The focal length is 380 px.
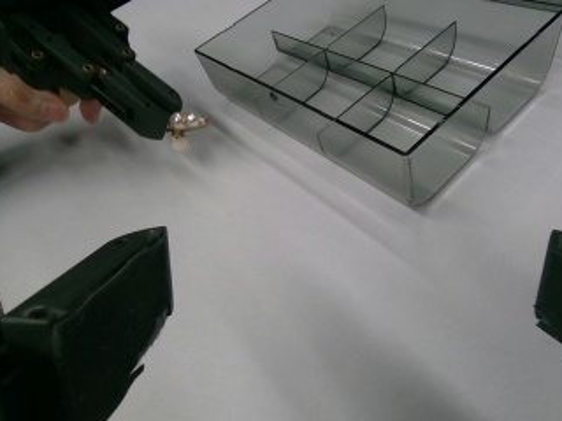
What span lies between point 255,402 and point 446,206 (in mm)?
124

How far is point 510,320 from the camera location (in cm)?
14.1

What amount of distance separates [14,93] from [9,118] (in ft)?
0.161

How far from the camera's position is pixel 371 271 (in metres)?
0.173

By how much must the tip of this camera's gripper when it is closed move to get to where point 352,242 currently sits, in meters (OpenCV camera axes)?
(0.016, 0.009, 0.074)

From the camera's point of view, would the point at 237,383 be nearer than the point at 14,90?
Yes

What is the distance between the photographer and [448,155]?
0.172 m

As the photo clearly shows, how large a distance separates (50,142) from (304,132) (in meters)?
0.247

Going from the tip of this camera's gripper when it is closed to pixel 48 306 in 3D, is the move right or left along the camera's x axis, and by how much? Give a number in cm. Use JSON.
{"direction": "left", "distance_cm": 5.2}

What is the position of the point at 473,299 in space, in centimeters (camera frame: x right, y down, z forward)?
(7.9, 3.6, 15.0)

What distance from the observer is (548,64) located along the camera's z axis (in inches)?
7.61

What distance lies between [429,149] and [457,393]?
95 millimetres

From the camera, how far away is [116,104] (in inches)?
8.92

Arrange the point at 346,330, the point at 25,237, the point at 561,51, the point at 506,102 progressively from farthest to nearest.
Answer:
1. the point at 25,237
2. the point at 561,51
3. the point at 506,102
4. the point at 346,330

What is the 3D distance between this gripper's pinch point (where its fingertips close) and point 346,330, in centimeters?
6.7

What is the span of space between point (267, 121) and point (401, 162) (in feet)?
0.405

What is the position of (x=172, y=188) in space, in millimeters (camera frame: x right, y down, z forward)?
(-69, -14, 254)

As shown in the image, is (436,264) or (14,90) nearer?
(436,264)

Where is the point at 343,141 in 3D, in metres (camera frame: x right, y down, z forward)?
(0.031, -0.034, 0.184)

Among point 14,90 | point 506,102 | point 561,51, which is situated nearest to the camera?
point 506,102

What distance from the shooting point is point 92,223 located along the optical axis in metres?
0.258

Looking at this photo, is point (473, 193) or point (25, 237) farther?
point (25, 237)

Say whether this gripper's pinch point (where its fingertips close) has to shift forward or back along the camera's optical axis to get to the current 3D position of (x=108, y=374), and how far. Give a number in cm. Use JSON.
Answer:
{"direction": "back", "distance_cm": 4.5}

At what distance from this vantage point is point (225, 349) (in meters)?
0.174

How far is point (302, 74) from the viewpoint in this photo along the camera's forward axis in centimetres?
28.1

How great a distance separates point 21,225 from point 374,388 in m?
0.264

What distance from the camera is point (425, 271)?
6.46 inches
